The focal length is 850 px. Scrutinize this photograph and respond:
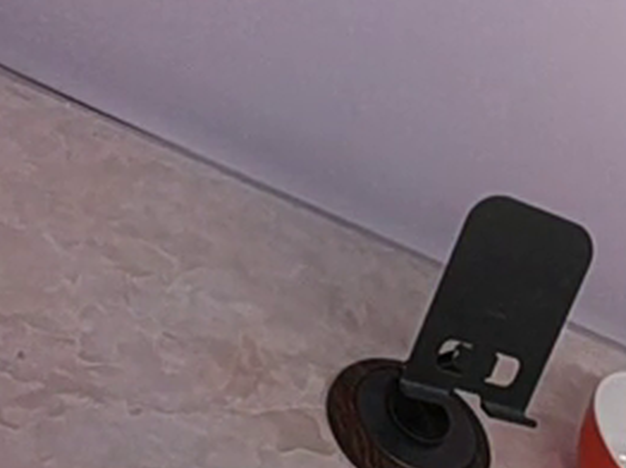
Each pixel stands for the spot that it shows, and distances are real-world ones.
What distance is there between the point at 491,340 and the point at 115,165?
0.820 ft

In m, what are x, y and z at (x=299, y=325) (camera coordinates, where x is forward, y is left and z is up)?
(0.454, 0.007, -0.049)

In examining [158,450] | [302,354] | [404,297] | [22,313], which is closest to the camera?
[158,450]

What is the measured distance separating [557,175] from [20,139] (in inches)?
13.89

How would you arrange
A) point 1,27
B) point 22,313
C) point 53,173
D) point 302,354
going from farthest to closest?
point 1,27, point 53,173, point 302,354, point 22,313

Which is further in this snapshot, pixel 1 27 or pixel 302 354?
pixel 1 27

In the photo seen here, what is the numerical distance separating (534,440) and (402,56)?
10.04 inches

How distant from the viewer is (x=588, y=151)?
553 millimetres

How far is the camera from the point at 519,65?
528 mm

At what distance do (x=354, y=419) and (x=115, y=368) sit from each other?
0.387 feet

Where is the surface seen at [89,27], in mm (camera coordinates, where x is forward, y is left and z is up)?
(553, 154, 140)

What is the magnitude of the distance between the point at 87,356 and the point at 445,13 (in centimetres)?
30.2

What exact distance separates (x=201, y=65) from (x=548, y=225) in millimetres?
286

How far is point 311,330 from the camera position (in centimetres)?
45.5

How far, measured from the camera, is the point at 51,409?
1.140 feet

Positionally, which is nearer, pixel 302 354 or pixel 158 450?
pixel 158 450

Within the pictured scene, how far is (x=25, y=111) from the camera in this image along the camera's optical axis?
0.503 metres

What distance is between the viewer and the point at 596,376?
531 mm

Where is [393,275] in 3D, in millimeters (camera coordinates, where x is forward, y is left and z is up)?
(526, -50, -26)

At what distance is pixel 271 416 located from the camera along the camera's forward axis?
1.293 ft

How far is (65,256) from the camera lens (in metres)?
0.423

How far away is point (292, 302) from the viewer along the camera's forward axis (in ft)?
1.537

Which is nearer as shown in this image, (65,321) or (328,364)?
(65,321)
